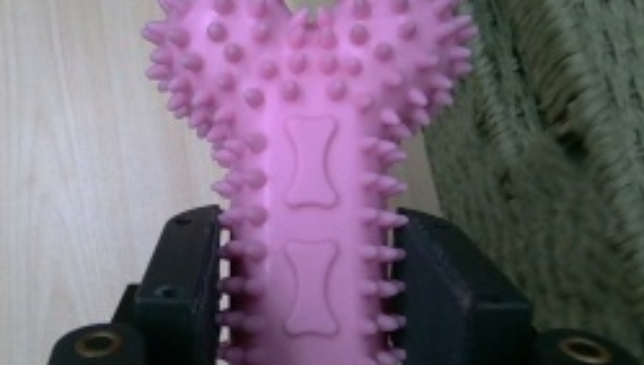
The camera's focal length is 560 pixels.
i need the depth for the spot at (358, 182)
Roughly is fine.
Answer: 8 centimetres
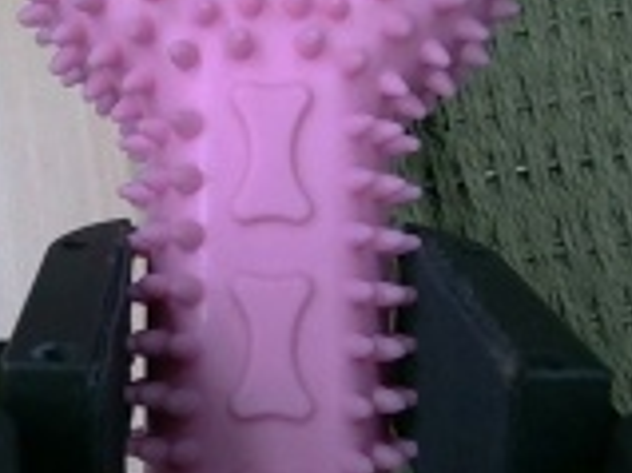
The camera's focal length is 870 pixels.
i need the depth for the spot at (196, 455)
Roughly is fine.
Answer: 7 centimetres
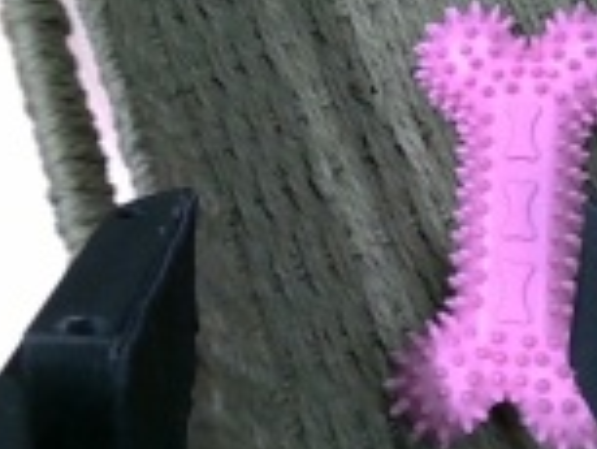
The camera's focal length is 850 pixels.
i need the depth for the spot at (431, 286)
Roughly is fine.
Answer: 24 centimetres
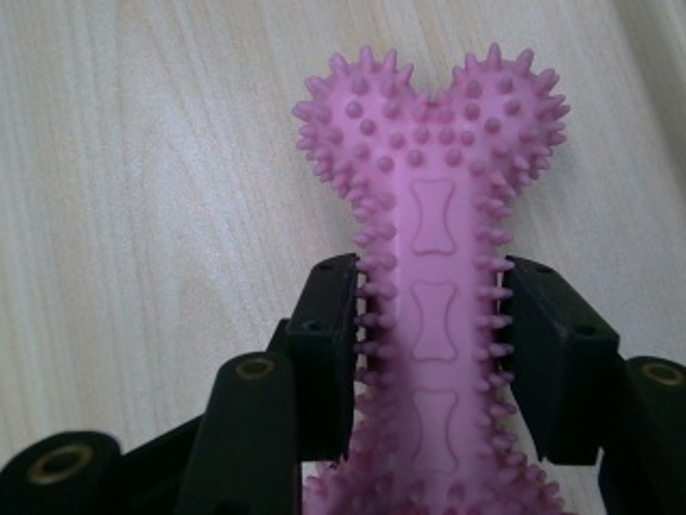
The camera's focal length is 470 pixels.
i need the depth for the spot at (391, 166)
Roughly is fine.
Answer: 8 centimetres
